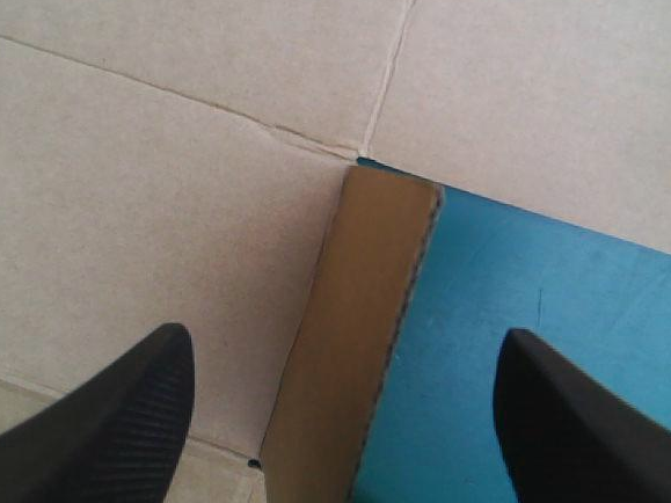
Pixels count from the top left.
If the end effector should aim straight at the box at x=144, y=197, what in-plane move is needed in cm?
left 6.2 / up 1.6
How far ahead of the fingertips is the box at x=144, y=197, measured along the gripper's pointing direction in cm?
6.6
